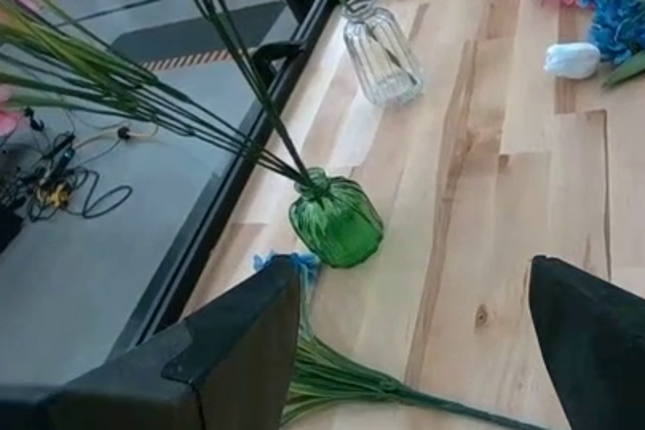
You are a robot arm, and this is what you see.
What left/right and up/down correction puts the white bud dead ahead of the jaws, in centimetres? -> right by 17.1, up by 0.5
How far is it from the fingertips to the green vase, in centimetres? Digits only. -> 30.4
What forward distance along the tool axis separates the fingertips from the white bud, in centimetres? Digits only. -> 37.8
